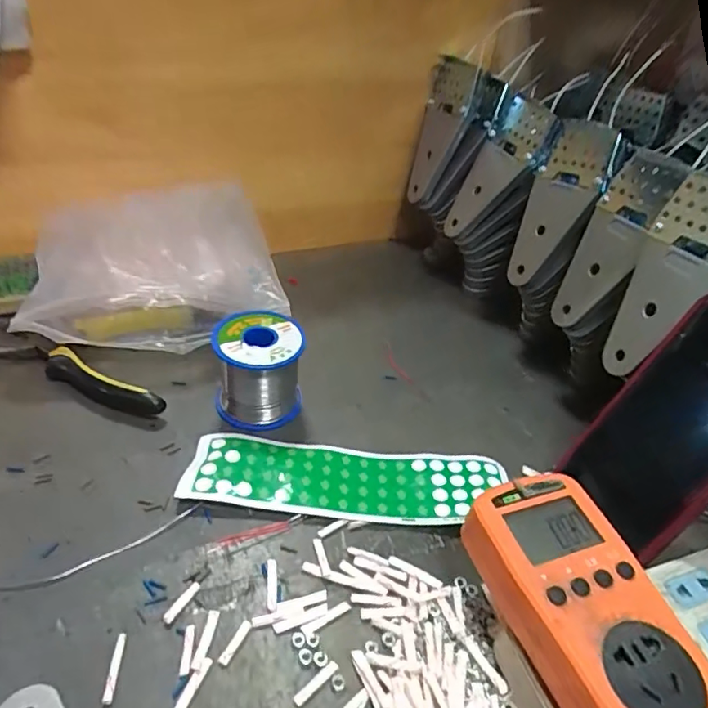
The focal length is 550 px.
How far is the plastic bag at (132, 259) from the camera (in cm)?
47.5
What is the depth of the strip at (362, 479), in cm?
37.3
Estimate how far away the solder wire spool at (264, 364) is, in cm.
41.1
